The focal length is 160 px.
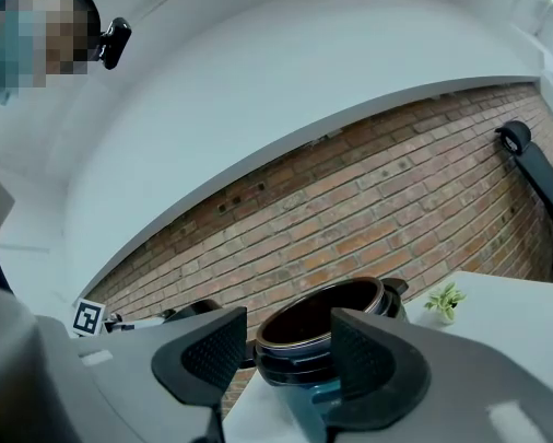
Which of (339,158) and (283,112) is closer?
(283,112)

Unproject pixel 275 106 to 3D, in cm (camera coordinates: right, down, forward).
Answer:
(-0.6, -42.0, 53.9)

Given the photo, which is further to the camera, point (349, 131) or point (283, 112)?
point (349, 131)

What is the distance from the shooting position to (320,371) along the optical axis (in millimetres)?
127

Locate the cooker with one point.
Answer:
(317, 334)

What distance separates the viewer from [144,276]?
0.788m

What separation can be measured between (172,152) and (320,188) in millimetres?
667

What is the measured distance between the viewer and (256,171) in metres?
0.675

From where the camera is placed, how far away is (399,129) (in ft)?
1.750

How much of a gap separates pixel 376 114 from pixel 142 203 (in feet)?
3.692

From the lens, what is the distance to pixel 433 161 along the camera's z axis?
0.478 m

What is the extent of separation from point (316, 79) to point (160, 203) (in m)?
0.804

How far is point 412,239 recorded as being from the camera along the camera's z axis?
0.469 metres

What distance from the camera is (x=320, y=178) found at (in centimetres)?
59.6

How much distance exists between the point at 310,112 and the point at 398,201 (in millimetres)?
437

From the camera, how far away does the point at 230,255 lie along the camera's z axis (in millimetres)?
649

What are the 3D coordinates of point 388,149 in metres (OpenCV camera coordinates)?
(0.432, -0.287, 0.538)

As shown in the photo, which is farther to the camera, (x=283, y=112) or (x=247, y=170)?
(x=247, y=170)
